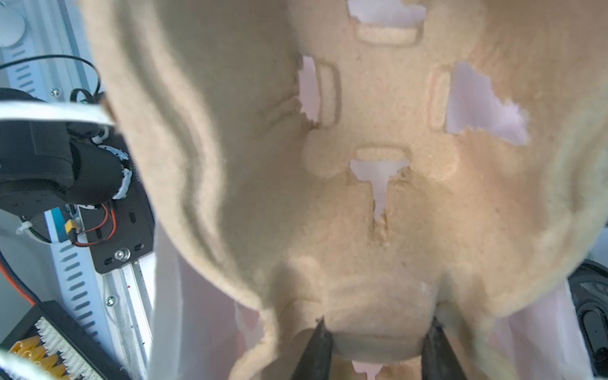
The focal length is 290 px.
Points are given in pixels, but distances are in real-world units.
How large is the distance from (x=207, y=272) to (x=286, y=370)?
4.1 centimetres

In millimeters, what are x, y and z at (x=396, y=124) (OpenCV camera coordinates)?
(29, -19, 85)

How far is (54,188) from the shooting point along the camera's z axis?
1.089 ft

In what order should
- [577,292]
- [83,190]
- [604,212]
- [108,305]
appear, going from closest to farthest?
[604,212] → [577,292] → [83,190] → [108,305]

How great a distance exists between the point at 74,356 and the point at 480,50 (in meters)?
0.464

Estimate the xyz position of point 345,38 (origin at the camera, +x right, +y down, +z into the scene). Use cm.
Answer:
(1.2, -3.9, 7.7)

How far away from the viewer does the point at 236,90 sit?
6.8 centimetres

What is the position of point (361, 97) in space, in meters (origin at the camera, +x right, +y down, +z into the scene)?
(0.017, -0.026, 0.083)

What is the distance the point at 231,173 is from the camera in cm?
7.3

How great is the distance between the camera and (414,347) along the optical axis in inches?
3.14

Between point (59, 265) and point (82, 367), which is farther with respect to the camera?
point (59, 265)

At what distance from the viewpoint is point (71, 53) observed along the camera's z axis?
45.3 cm

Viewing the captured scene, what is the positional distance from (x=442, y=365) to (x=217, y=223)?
63mm

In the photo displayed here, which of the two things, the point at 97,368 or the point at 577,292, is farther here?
the point at 97,368

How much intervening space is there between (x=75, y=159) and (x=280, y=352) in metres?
0.333

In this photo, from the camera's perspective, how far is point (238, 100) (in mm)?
69

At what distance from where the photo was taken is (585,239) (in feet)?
0.178

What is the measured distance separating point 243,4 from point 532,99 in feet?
0.219

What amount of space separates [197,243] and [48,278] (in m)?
0.439

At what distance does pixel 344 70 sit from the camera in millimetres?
80

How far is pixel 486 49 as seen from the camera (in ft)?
0.211

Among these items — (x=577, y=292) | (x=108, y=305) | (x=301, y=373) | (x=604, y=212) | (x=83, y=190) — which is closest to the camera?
(x=604, y=212)

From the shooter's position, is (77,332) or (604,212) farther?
(77,332)
